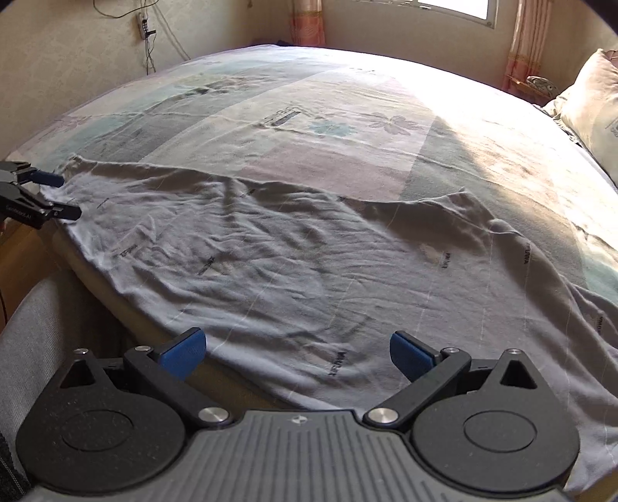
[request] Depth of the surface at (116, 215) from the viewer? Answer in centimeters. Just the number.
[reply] 26.1
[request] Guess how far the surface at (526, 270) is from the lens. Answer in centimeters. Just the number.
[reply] 19.8
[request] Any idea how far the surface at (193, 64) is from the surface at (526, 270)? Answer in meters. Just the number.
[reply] 1.322
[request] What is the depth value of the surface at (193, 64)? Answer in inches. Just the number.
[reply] 37.4
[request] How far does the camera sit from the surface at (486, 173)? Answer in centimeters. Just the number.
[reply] 32.2
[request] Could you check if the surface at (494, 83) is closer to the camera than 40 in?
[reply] no
